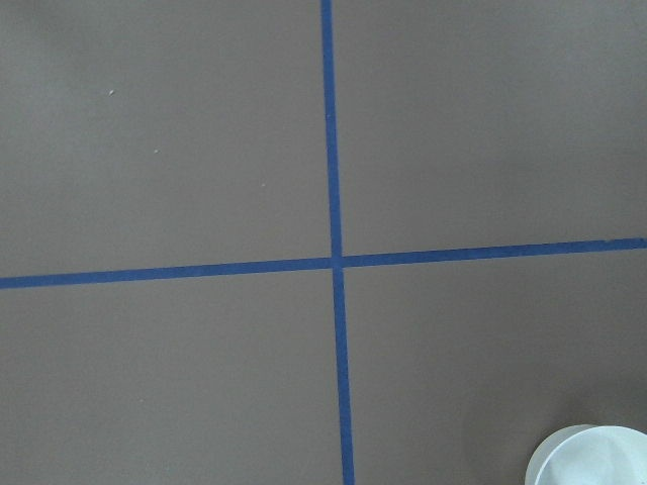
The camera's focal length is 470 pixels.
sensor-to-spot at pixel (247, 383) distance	16.1 inches
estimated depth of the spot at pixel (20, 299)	16.7 inches
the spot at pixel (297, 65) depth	17.0 inches
